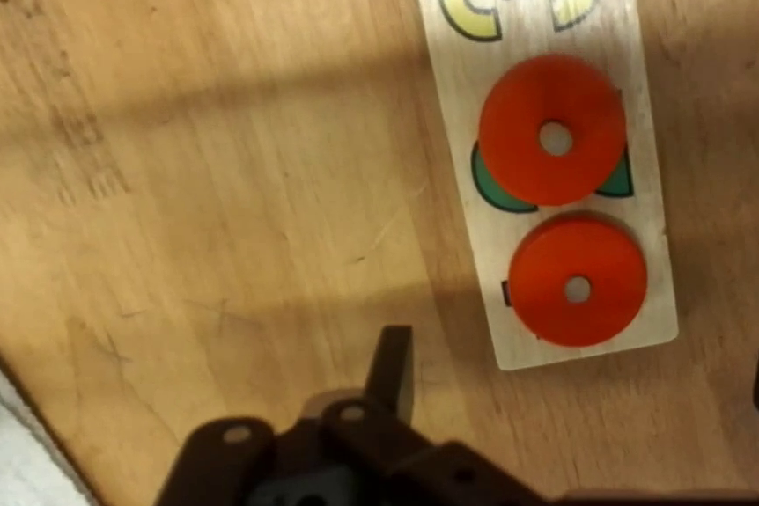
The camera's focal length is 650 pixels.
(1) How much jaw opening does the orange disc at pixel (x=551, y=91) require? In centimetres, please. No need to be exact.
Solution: The orange disc at pixel (x=551, y=91) is roughly 4 centimetres across.
